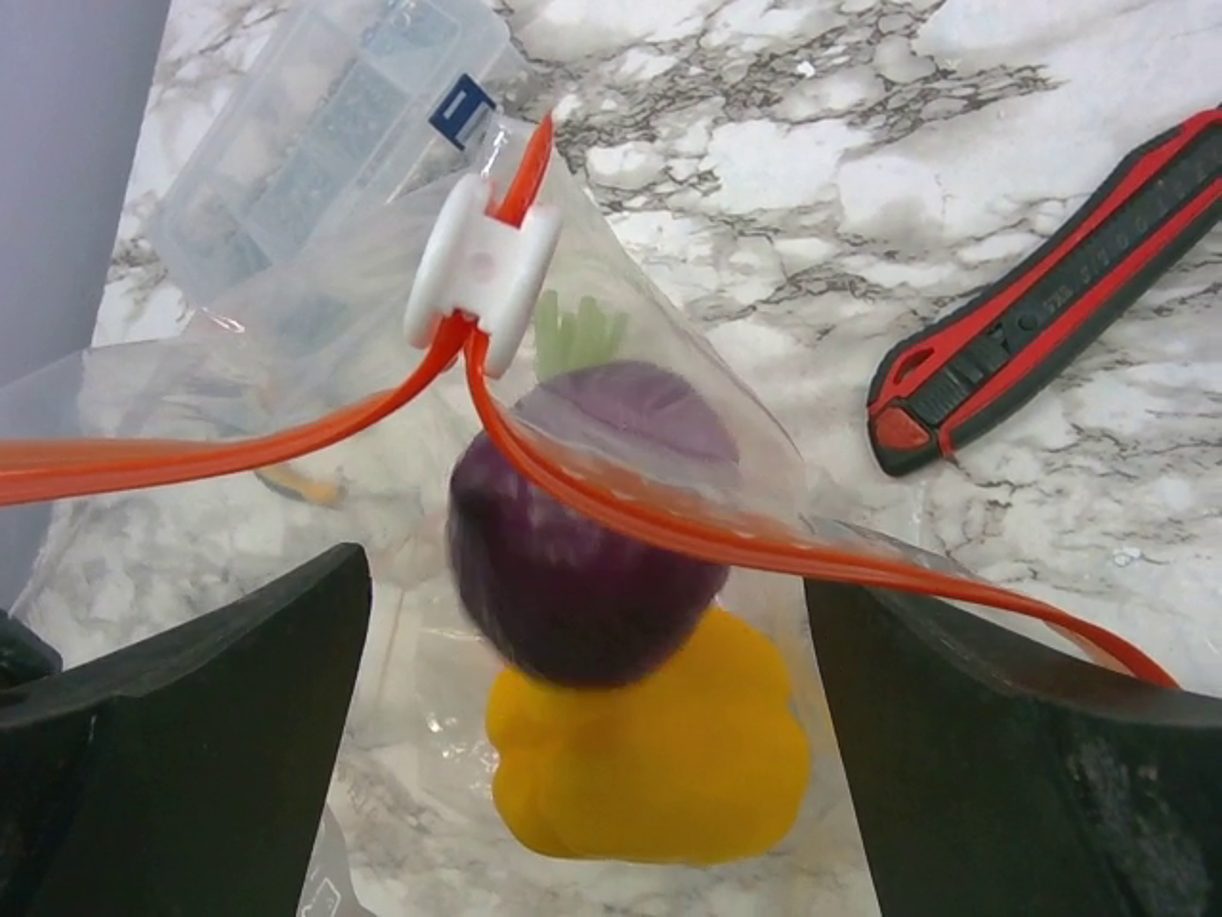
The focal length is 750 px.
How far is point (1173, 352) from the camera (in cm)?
22.8
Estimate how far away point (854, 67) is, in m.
0.290
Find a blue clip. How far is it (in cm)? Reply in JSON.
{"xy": [455, 119], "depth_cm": 33.2}
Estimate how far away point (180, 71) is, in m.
0.503
